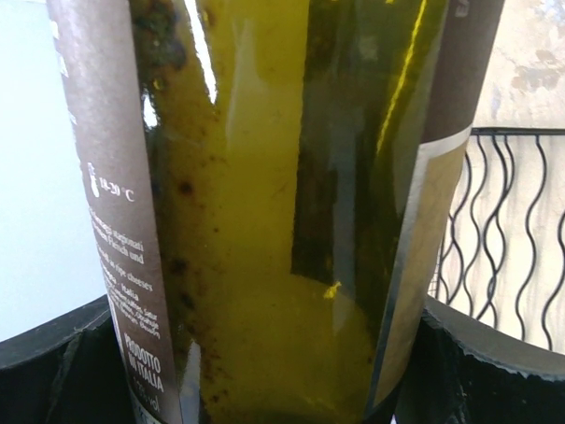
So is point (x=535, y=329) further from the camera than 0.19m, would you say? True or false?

true

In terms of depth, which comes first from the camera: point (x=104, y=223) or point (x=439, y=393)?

point (x=104, y=223)

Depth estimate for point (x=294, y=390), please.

0.069m

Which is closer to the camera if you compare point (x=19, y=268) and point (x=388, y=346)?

point (x=388, y=346)

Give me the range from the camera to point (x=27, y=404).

0.067m

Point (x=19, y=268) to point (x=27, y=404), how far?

0.575m

